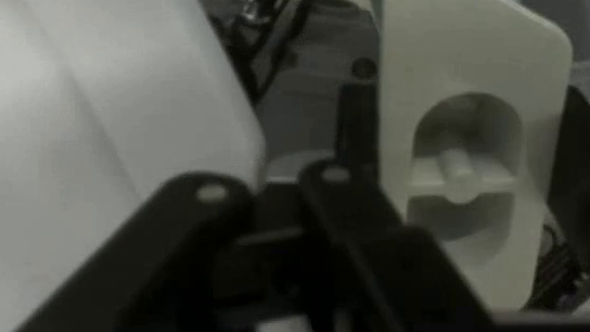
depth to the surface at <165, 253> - 106 mm
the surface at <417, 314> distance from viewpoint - 89 mm
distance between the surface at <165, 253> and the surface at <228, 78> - 40 mm
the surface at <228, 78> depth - 136 mm
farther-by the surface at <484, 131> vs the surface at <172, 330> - 62 mm
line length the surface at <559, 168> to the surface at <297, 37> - 61 mm
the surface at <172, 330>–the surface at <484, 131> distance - 86 mm
